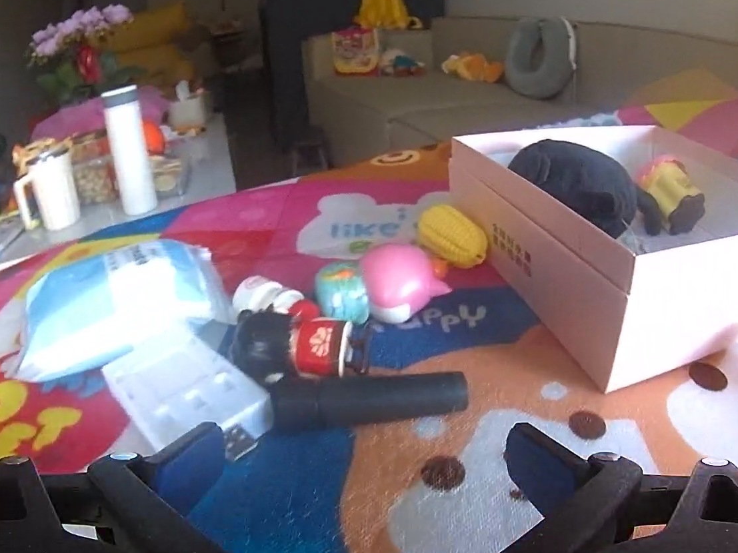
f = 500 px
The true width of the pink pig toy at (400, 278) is 3.8cm.
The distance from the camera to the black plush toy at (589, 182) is 27.6cm.
